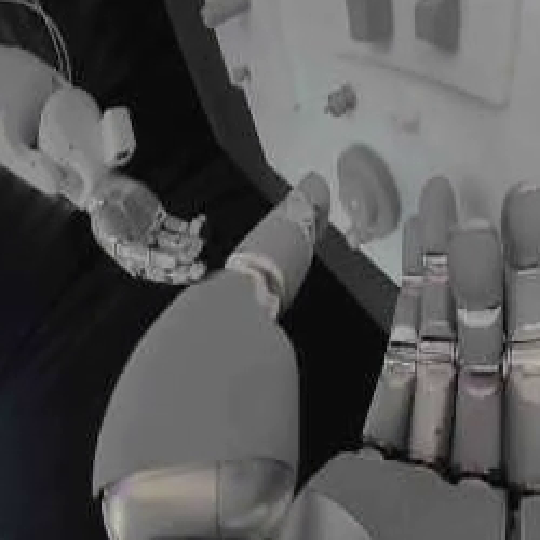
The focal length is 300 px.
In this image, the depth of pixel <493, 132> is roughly 9 cm.
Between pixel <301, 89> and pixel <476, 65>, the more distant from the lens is pixel <301, 89>.
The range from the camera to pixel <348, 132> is 20 cm.
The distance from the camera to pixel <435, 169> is 14 cm.
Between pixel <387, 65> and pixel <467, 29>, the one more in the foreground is pixel <467, 29>.
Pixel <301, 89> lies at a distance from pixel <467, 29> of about 16 cm.
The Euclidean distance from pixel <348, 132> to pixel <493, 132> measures 11 cm.
